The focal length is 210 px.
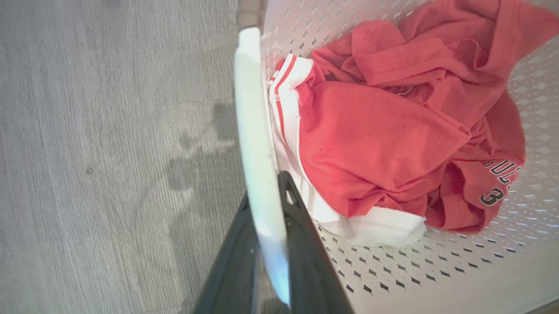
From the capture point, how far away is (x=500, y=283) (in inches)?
5.90

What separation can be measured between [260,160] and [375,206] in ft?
0.51

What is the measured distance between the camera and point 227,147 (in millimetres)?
330

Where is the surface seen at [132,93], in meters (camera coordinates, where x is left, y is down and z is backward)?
(0.214, -0.083, -0.307)

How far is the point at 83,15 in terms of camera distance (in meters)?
0.29

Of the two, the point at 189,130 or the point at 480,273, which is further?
the point at 189,130

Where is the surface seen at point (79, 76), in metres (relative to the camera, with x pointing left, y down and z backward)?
(0.288, -0.106, -0.297)

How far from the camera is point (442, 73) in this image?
165 mm

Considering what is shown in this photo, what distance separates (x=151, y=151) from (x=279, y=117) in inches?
9.47

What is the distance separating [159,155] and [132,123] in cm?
6.1

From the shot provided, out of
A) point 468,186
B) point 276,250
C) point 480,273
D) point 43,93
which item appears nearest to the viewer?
point 276,250

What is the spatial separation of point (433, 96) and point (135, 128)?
1.191 feet

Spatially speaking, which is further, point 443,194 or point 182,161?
point 182,161

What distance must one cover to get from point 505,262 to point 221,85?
369mm

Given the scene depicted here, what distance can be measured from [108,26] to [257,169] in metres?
0.38

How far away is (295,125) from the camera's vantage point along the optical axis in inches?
6.55

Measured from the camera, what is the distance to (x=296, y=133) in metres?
0.17

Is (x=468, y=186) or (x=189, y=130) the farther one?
(x=189, y=130)

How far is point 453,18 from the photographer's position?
6.56 inches

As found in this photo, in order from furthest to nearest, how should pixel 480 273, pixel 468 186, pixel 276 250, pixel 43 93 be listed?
pixel 43 93
pixel 468 186
pixel 480 273
pixel 276 250

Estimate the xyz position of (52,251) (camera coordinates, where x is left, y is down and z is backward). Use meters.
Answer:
(0.342, 0.154, -0.302)

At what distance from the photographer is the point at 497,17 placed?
153mm

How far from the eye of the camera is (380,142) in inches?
6.84
